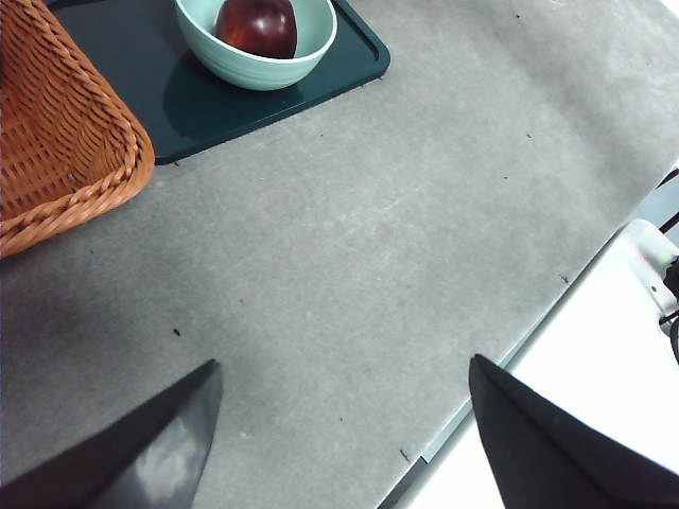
Q: Is the pale green ceramic bowl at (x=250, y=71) sitting left or right of the fingertips?
A. left
B. right
A: A
Q: How far across, left or right, is the red apple from the jaws?
A. 0.063 meters left
B. 0.063 meters right
A: A
Q: How far off is the wicker basket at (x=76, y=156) from the hand's fingertips?
A. 0.251 meters
B. 0.910 meters
C. 0.592 meters
D. 0.386 meters
A: A
Q: How far must the end effector move forward until its tips are level with the pale green ceramic bowl?
A. 0.494 meters
B. 0.265 meters
C. 0.143 meters
D. 0.918 meters
A: B
Q: My hand camera: how far up or down to the red apple from my aim?
A. 0.103 meters up
B. 0.103 meters down
A: A
Q: What vertical correction in the tool frame aligns the tool tip with the pale green ceramic bowl?
A. 0.073 meters up
B. 0.073 meters down
A: A
Q: Please estimate how far the red apple lies ahead of the gripper tips along its pointing axis.
A. 0.275 meters
B. 0.125 meters
A: A
